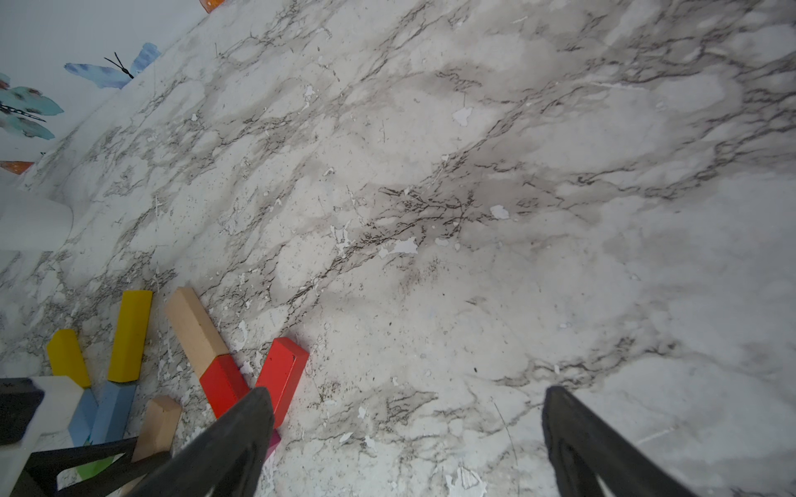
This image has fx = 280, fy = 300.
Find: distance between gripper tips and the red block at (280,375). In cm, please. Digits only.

16.6

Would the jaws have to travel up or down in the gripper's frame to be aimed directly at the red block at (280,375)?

down

